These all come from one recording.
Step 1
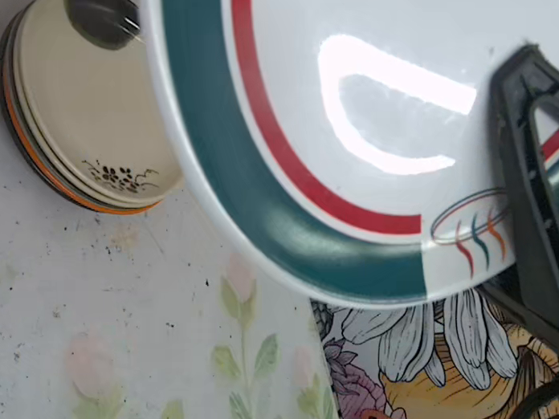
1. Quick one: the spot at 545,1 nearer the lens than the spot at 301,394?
yes
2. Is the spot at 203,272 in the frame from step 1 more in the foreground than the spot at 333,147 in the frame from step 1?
no
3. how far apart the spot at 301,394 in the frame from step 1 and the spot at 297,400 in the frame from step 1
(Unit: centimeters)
1.2
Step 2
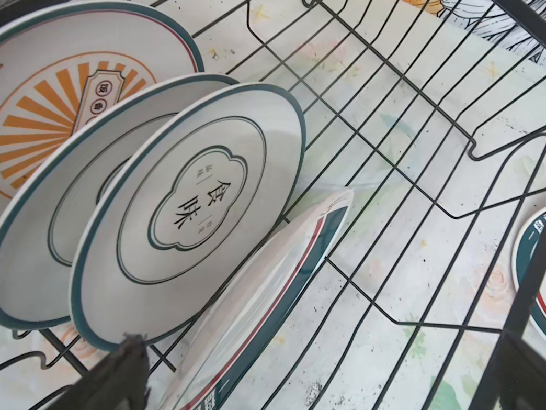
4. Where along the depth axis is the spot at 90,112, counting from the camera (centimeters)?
23.9
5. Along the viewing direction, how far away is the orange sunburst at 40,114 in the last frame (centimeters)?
21.7
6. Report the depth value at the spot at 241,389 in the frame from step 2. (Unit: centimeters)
30.4
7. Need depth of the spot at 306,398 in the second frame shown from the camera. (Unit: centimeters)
30.8
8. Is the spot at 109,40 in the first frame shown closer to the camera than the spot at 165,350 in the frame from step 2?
no
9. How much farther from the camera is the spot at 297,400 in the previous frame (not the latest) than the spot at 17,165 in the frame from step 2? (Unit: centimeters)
34.1
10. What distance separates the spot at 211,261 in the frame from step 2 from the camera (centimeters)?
29.0
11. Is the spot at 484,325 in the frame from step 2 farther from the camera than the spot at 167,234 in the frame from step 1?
no
